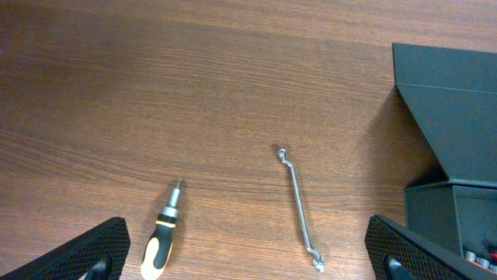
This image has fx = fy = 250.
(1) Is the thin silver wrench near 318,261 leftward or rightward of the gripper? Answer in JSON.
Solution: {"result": "right"}
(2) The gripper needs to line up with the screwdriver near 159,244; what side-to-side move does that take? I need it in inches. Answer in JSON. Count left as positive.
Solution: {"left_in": 4.2}
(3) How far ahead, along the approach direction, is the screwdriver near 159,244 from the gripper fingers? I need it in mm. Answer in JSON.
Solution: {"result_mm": 143}
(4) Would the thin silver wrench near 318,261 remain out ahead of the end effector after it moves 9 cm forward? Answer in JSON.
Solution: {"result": true}
